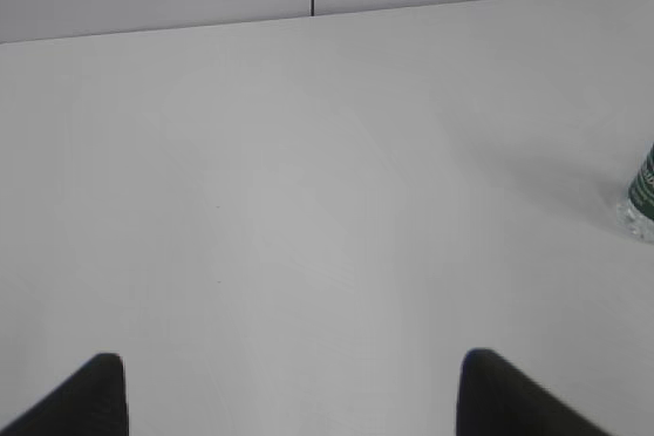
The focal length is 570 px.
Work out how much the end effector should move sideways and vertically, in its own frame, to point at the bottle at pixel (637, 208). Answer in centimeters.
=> right 26.9 centimeters / down 7.2 centimeters
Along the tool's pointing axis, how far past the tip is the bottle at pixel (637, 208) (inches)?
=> 12.7 inches
